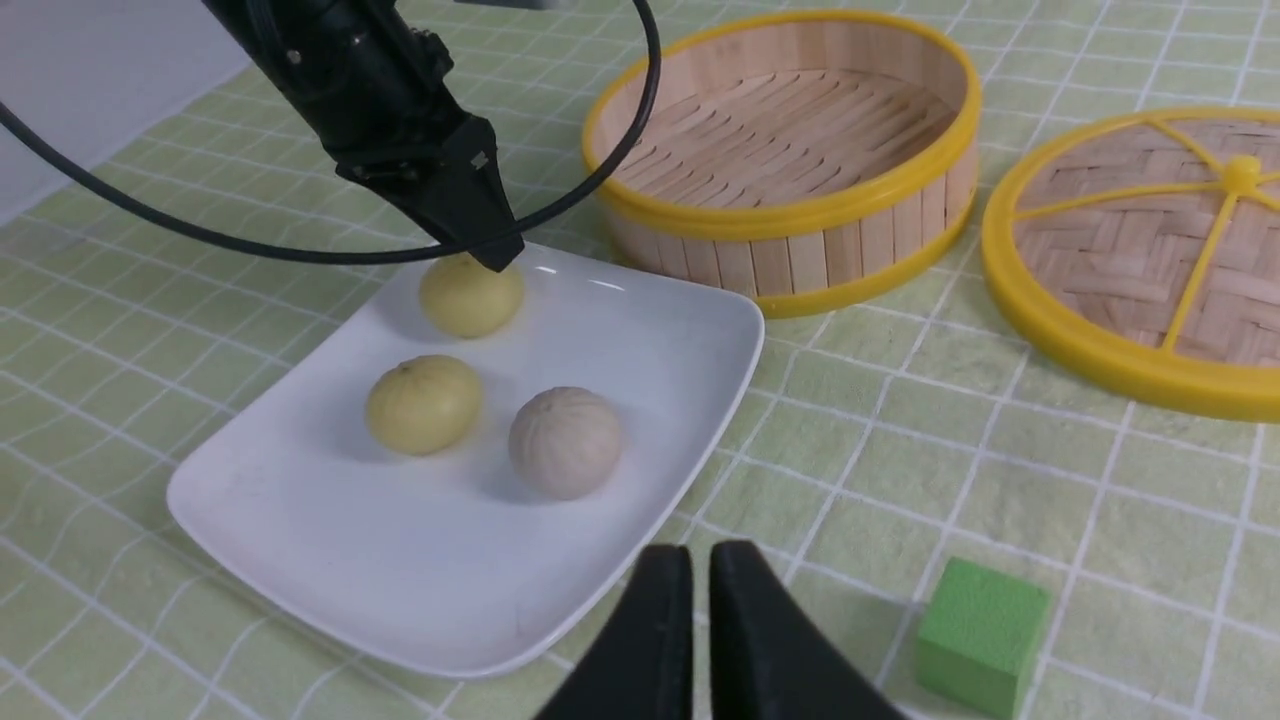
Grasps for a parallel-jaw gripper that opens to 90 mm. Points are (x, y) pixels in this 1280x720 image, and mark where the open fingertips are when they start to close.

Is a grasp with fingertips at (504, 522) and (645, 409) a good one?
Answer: Yes

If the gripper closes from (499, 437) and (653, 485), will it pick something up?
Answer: Yes

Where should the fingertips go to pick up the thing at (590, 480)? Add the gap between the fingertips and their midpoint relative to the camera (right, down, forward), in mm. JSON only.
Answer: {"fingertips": [[499, 488], [645, 430]], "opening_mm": 71, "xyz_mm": [-39, 38, 415]}

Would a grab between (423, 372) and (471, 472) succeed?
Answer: Yes

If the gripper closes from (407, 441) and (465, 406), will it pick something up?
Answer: No

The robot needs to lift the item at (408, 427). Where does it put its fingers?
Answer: [[368, 460], [502, 388]]

